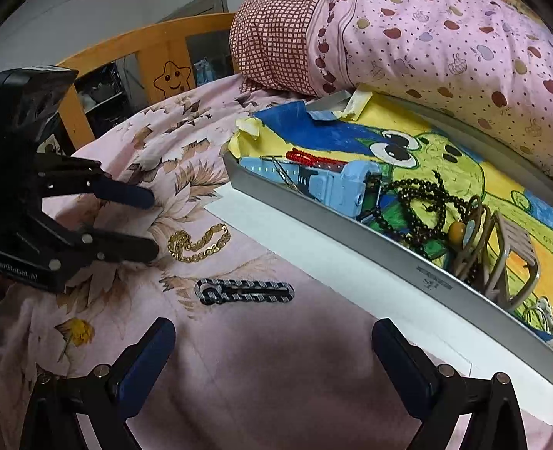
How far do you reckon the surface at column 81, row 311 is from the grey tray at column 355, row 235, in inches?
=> about 8.1 inches
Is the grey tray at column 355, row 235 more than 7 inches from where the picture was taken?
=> no
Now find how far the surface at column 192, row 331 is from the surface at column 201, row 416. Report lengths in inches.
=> about 1.9 inches
